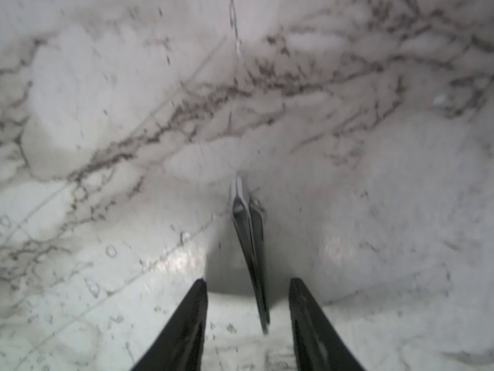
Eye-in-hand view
Operator: By how much should the gripper move forward to bring its tips level with the small clipper at pixel [246, 210], in centimetres? Number only.
Robot: 0.9
Operator: wrist camera: gripper needs up or down to point at the small clipper at pixel [246, 210]?
Robot: up
